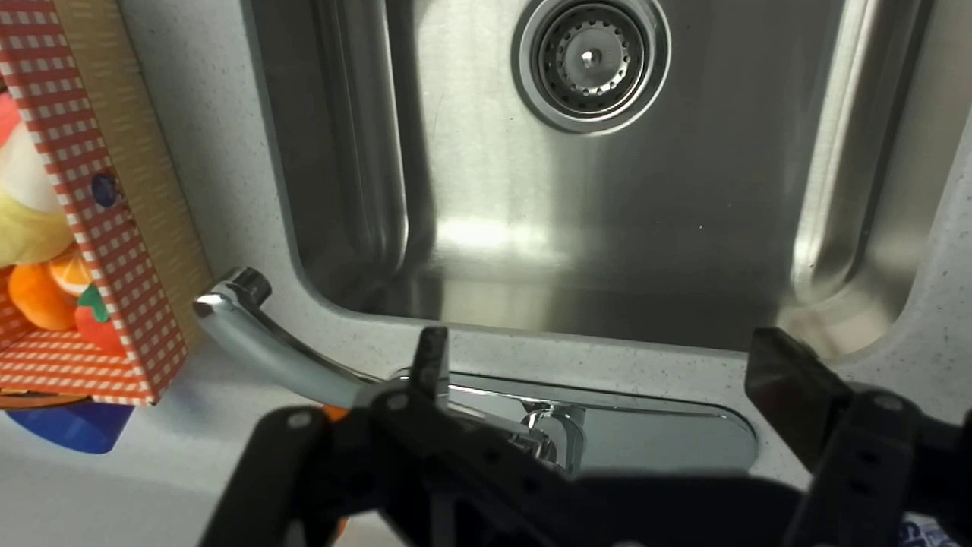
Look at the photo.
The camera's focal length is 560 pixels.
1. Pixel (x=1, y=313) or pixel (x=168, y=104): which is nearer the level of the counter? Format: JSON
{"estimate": "pixel (x=168, y=104)"}
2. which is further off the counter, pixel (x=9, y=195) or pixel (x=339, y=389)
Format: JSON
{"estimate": "pixel (x=339, y=389)"}
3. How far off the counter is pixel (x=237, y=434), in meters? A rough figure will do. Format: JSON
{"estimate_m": 0.00}
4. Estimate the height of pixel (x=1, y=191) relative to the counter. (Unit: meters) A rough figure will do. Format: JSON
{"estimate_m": 0.09}
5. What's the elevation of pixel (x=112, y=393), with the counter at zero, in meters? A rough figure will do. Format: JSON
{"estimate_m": 0.09}
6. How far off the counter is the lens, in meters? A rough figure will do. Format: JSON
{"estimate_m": 0.31}
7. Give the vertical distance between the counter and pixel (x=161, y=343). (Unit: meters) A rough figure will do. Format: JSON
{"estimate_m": 0.08}
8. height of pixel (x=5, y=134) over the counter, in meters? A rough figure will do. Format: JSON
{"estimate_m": 0.07}
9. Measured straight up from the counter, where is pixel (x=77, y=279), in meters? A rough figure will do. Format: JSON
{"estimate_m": 0.06}
